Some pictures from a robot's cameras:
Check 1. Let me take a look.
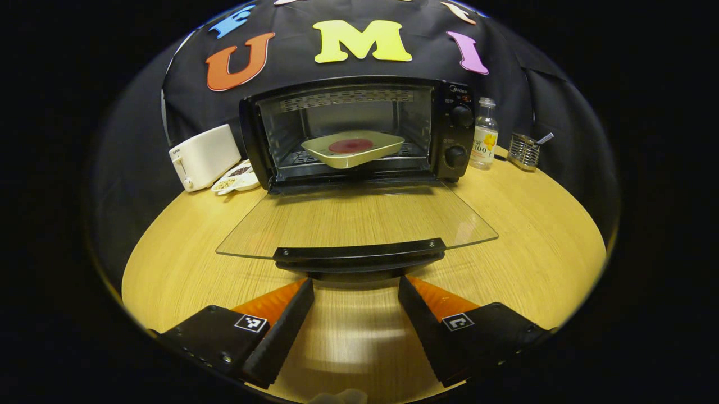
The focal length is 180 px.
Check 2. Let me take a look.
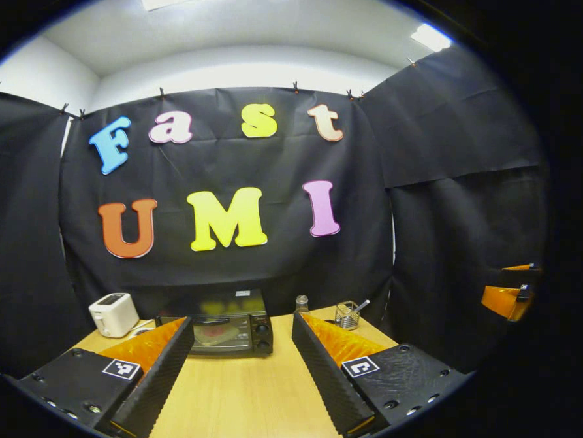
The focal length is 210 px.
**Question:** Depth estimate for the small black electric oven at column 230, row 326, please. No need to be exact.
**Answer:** Roughly 0.48 m from the viewpoint.

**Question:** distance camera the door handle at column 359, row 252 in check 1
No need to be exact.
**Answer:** Approximately 0.12 m.

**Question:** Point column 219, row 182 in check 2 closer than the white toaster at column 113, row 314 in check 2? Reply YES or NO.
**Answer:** NO.

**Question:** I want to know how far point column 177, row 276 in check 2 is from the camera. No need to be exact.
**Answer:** About 0.74 m from the camera.

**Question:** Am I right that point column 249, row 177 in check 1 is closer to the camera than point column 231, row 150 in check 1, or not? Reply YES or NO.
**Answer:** YES.

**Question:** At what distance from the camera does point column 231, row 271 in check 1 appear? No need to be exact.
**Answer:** 0.15 m from the camera.

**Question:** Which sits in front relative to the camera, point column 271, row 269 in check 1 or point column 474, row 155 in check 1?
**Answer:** point column 271, row 269 in check 1

